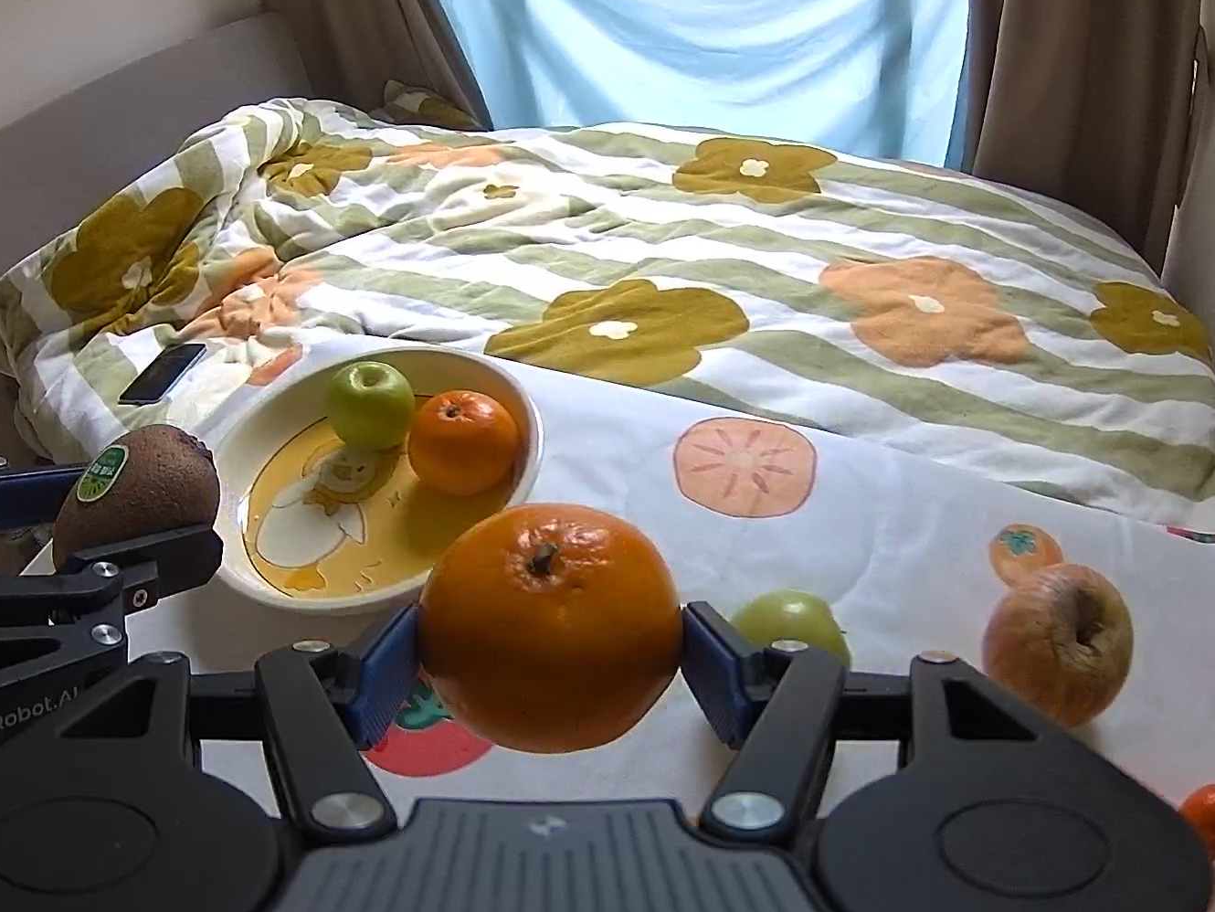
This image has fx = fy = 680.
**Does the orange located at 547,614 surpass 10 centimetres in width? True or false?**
False.

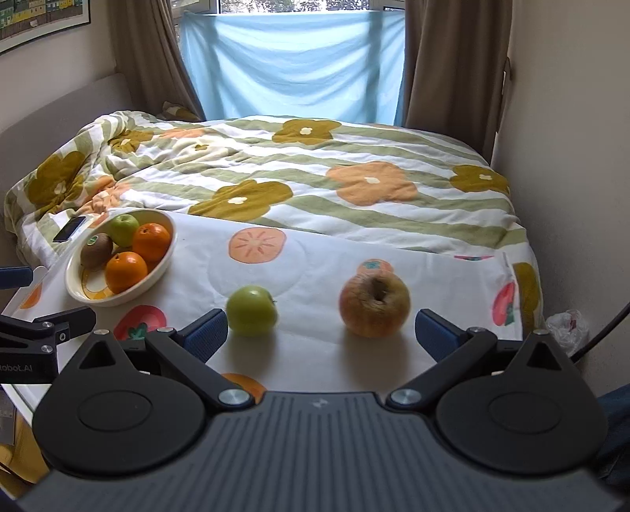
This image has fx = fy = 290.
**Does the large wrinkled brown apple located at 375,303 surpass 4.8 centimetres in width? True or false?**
True.

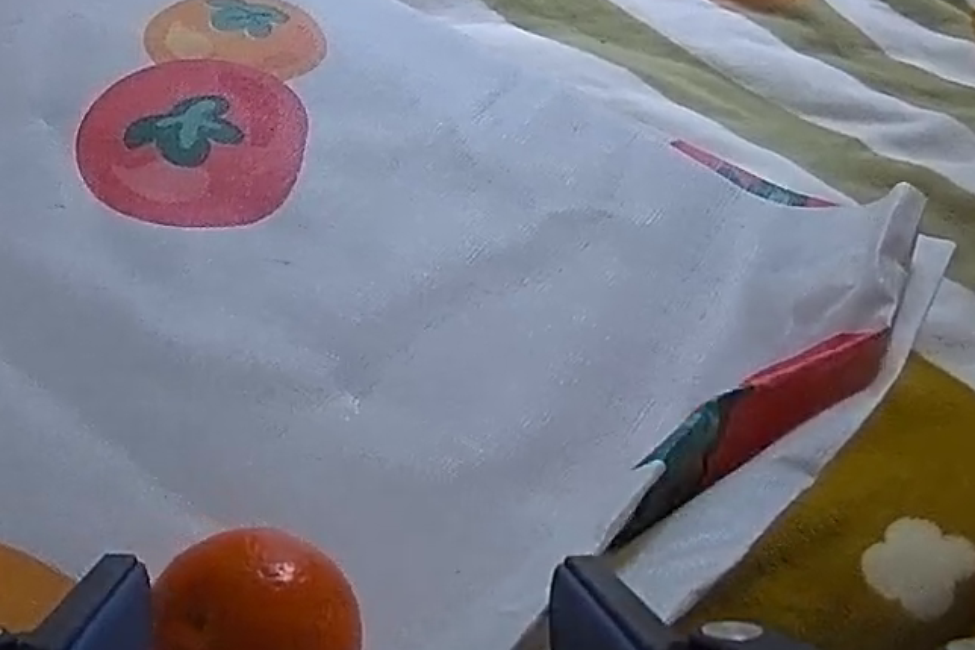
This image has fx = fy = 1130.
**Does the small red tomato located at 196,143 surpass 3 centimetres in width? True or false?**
True.

